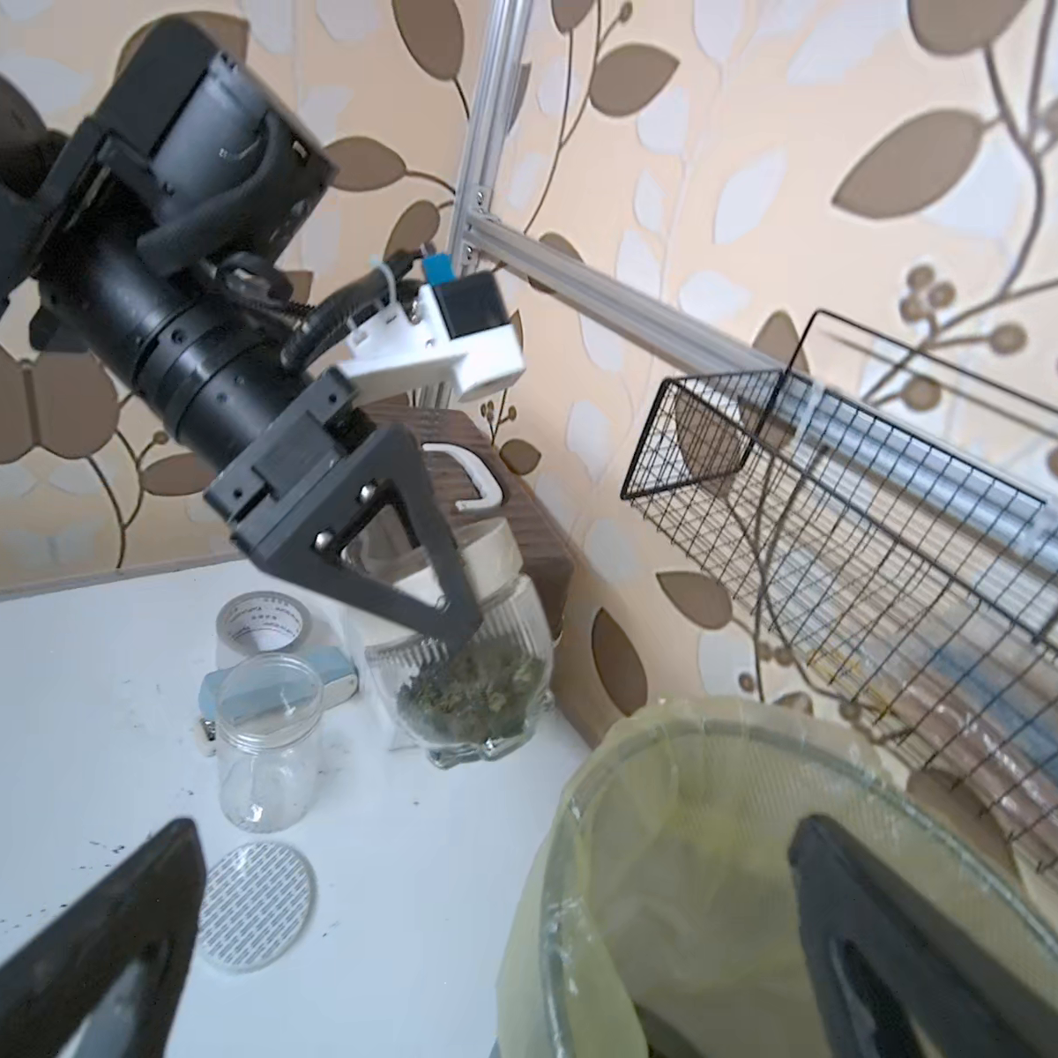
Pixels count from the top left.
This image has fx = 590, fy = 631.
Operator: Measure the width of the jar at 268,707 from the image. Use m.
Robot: around 0.085 meters
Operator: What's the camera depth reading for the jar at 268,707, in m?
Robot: around 0.516 meters
